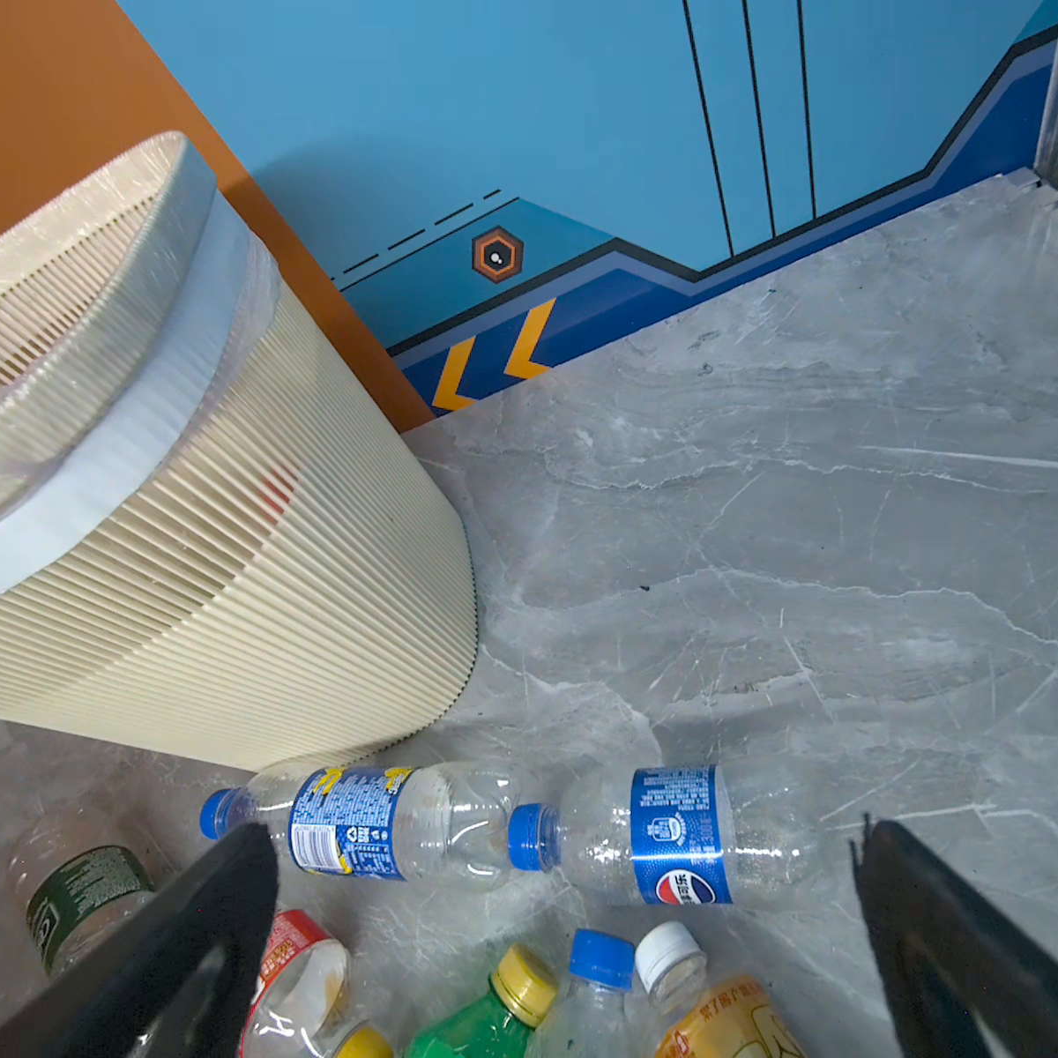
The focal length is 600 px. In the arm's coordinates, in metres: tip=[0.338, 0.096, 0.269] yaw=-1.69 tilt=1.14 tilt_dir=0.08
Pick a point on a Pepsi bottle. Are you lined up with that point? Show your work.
Pepsi bottle: pixel (683, 839)
Going straight down, the gripper lands at: (771, 934)
Offset right in the picture ~ -0.025 m
Offset up in the picture ~ 0.032 m
Picture right, in the arm's axes = (cos(yaw), sin(yaw)) = (cos(-1.69), sin(-1.69)) = (-0.119, -0.993)
Picture up, in the arm's axes = (-sin(yaw), cos(yaw)) = (0.993, -0.119)
Move = offset right * picture right + offset up * picture up = -0.025 * (-0.119, -0.993) + 0.032 * (0.993, -0.119) = (0.035, 0.021) m
Target = tip + move = (0.338, 0.096) + (0.035, 0.021) = (0.373, 0.117) m
Distance to move = sqrt(0.035**2 + 0.021**2) = 0.041 m
Lined up (within 0.02 m)? 0.041 >= 0.02, so no
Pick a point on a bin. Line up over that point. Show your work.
Bin: pixel (106, 513)
Going straight down, the gripper lands at: (771, 934)
Offset right in the picture ~ -0.190 m
Offset up in the picture ~ 0.119 m
Picture right, in the arm's axes = (cos(yaw), sin(yaw)) = (cos(-1.69), sin(-1.69)) = (-0.119, -0.993)
Picture up, in the arm's axes = (-sin(yaw), cos(yaw)) = (0.993, -0.119)
Move = offset right * picture right + offset up * picture up = -0.190 * (-0.119, -0.993) + 0.119 * (0.993, -0.119) = (0.141, 0.175) m
Target = tip + move = (0.338, 0.096) + (0.141, 0.175) = (0.479, 0.271) m
Distance to move = sqrt(0.141**2 + 0.175**2) = 0.225 m
Already lined up (within 0.02 m)? 0.225 >= 0.02, so no
